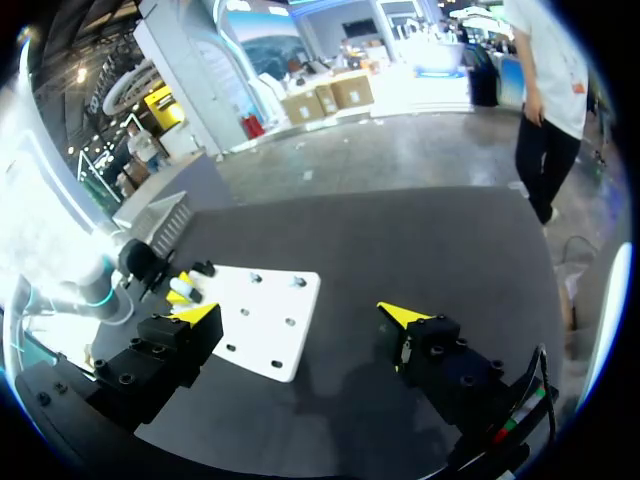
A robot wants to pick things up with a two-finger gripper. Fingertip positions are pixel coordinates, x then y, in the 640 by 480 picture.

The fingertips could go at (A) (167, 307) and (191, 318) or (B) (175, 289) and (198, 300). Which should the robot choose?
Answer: B

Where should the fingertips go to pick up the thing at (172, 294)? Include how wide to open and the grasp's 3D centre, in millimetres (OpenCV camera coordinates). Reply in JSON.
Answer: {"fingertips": [[170, 309], [195, 278]], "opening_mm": 82, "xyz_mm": [-236, 116, 340]}

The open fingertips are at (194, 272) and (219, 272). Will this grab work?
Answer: Yes

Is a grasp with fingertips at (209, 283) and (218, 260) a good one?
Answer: Yes

